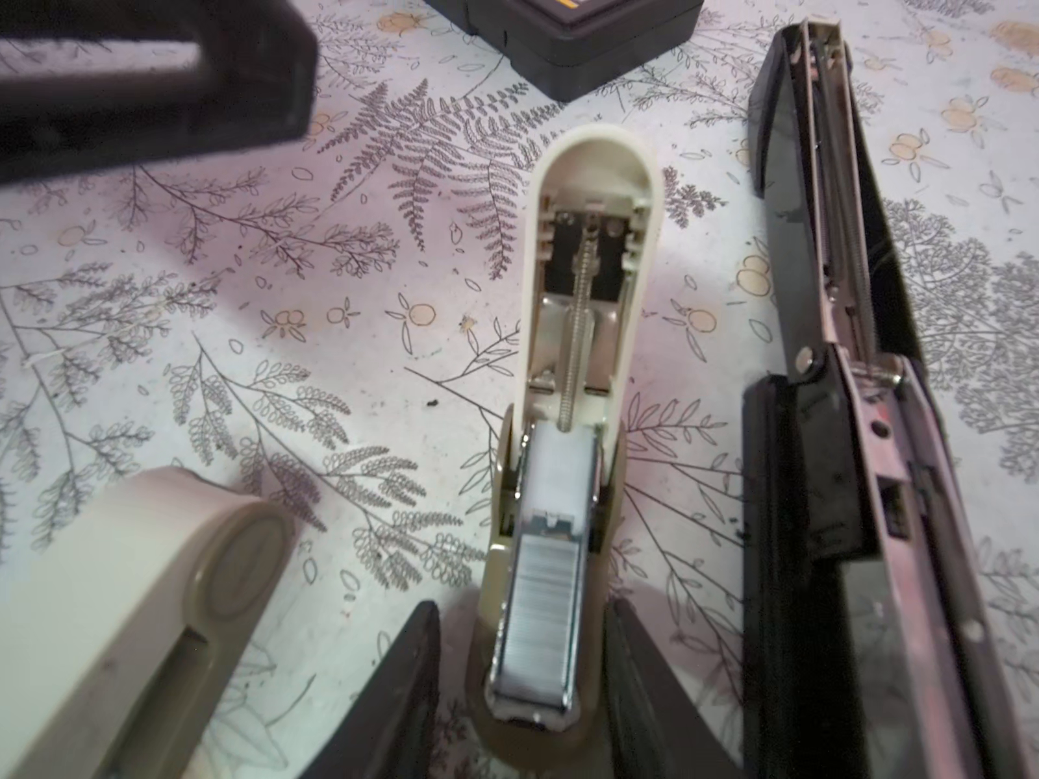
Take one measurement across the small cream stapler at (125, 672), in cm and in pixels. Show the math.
Actual span ≈ 4.4 cm
Endpoints: (26, 573), (196, 742)
Span in the image = √((196 − 26)² + (742 − 573)²) = 240 px
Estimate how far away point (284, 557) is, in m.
0.10
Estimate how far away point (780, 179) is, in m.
0.14
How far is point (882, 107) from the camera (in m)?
0.18
